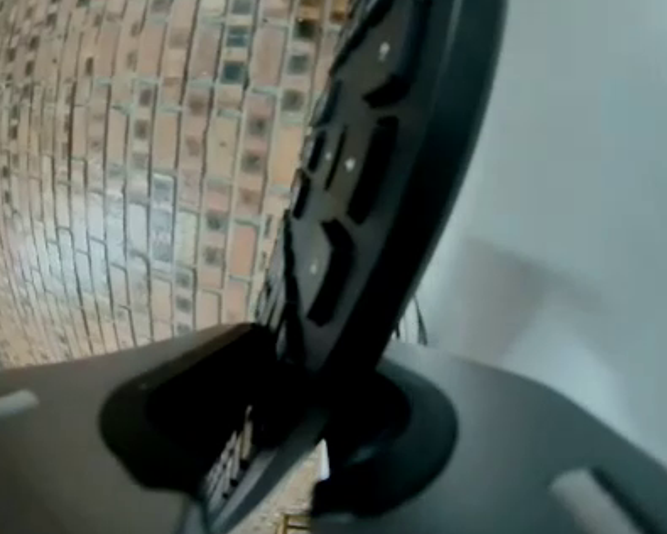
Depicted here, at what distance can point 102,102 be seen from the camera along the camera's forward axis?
12.15 inches

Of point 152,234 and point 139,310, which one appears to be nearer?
point 152,234

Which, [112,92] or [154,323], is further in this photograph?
[154,323]

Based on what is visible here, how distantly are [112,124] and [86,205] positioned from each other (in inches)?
8.12

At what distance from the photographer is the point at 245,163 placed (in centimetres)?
40.0

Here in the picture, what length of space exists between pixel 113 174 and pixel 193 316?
36.4cm

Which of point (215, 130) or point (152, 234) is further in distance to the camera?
point (152, 234)

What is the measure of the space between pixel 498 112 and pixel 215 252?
1.595 feet

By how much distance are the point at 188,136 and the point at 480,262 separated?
0.47 metres

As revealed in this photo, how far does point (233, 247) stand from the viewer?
1.535ft

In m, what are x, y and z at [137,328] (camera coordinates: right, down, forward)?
(-0.491, 0.187, 0.549)

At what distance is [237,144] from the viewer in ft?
1.26

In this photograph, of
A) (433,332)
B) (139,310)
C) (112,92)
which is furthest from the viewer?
(139,310)

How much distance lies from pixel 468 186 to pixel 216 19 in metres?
0.48

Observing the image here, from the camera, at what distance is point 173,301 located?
1.693 feet

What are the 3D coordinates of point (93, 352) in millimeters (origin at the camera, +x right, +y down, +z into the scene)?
(-724, 320, 596)

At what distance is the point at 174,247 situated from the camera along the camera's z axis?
459mm

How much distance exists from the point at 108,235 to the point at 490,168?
0.68 m

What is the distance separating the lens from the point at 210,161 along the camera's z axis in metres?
0.39

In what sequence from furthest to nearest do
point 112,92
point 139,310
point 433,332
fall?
point 139,310 → point 112,92 → point 433,332

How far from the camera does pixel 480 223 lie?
0.649 ft

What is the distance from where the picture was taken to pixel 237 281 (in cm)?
50.1

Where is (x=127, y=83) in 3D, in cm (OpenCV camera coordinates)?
(-39.1, -34.1, 30.3)
